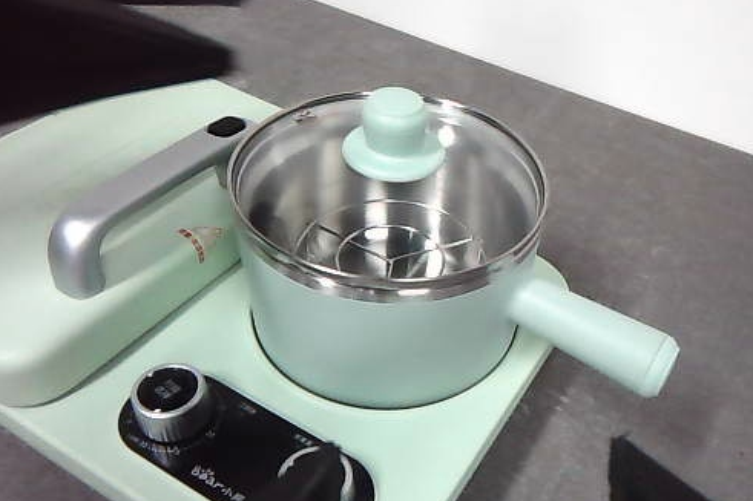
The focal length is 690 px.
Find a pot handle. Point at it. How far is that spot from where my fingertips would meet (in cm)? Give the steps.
Where the fingertips would meet: pixel (479, 463), depth ≈ 12.3 cm
Pot handle: pixel (617, 345), depth ≈ 32.1 cm
Forward = object depth − fingertip depth = 32.1 − 12.3 = 19.8 cm
Right of the fingertips ≈ 6.6 cm
Down from the fingertips ≈ -0.7 cm
Straight-line distance = √(forward² + right² + down²) = √(19.8² + 6.6² + (-0.7)²) = 20.9 cm
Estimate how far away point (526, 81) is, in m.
0.735
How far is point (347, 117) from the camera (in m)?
0.378
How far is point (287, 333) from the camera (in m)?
0.335
